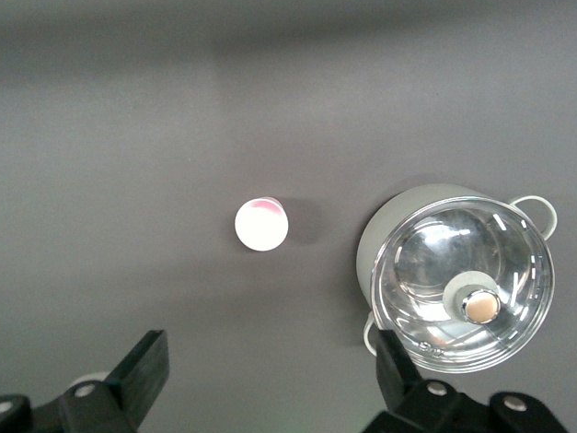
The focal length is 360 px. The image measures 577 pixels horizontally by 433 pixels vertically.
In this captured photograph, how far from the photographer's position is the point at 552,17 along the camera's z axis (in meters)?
0.526

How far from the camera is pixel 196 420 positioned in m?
0.663

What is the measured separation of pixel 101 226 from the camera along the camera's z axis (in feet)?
1.985

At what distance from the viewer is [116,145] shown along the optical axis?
58.1 centimetres

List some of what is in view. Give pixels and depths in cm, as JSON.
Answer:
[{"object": "steel pot", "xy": [377, 244], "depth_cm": 49.4}, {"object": "pink cup", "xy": [261, 225], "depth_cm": 51.1}, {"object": "round knob", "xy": [476, 304], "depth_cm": 41.3}]

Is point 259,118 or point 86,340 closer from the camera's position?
point 259,118

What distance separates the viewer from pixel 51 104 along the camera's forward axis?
0.572m

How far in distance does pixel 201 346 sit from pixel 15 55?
56.7cm

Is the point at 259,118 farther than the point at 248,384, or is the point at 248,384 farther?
the point at 248,384

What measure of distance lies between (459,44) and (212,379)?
696 millimetres

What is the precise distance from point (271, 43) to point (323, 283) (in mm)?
395

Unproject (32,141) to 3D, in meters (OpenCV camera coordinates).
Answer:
(-0.423, -0.124, 0.583)

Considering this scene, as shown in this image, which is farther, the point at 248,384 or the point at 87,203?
the point at 248,384

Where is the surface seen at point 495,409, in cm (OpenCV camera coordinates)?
(5.6, 5.2, 9.6)

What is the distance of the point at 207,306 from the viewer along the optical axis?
624mm

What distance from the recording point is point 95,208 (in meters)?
0.600

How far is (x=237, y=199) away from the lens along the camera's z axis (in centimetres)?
59.0

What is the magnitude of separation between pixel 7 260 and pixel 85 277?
0.457 ft
